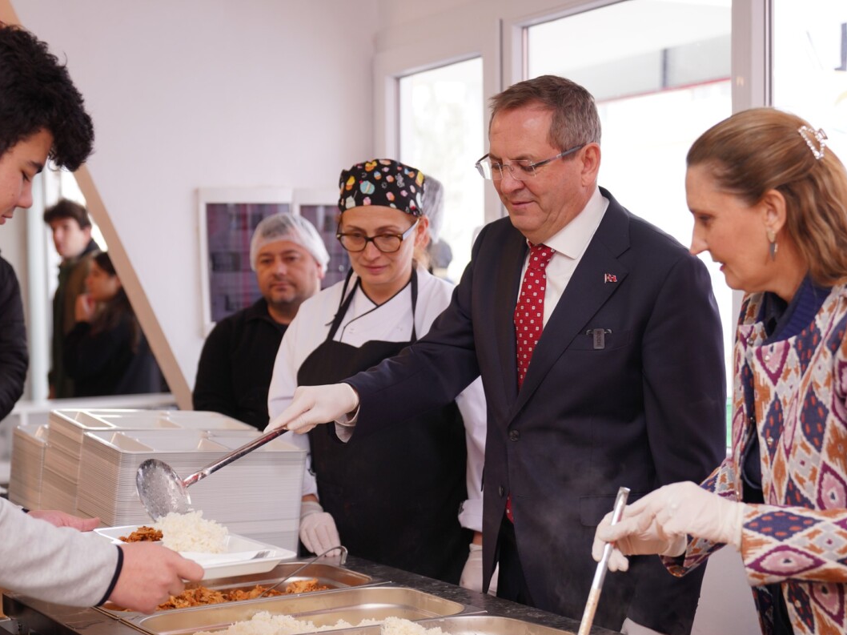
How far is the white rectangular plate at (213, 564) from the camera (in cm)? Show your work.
Endpoints: (107, 540), (296, 556)
Physical span ≈ 33.7 cm
Span in the image = √((296 - 107)² + (556 - 540)²) = 190 px
Focal length ≈ 1100 px
Depth = focal length · physical span / span in the image = 1100 · 33.7 / 190 = 195.1 cm
